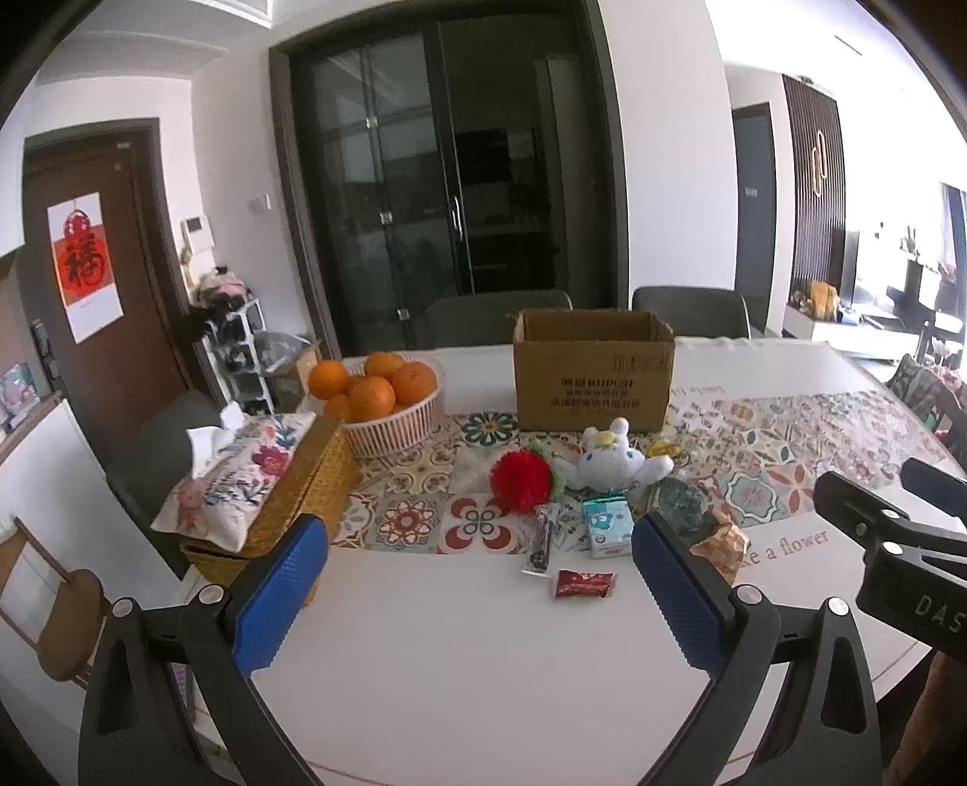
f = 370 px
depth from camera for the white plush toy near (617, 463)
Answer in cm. About 41.8 cm
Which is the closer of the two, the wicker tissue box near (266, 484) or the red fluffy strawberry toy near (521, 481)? The wicker tissue box
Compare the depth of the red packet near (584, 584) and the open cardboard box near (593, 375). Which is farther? The open cardboard box
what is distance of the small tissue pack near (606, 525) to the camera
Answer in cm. About 37.8 cm
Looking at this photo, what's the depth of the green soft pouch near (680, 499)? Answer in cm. About 38.4 cm
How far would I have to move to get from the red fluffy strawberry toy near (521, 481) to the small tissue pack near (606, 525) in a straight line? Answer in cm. About 10.9 cm
